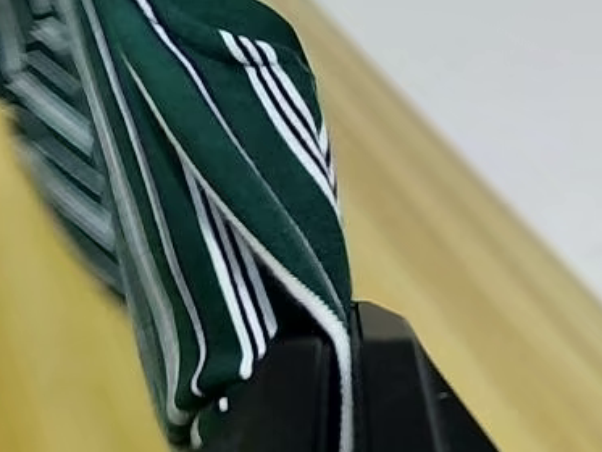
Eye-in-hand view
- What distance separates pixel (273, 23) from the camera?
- 148 millimetres.
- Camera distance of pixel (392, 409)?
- 63 millimetres.
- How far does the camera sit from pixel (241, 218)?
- 100 millimetres.
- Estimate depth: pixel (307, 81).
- 145 millimetres.
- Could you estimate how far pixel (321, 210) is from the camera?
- 107 millimetres.
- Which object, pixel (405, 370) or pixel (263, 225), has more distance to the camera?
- Pixel (263, 225).
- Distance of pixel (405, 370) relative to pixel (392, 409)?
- 6 millimetres.
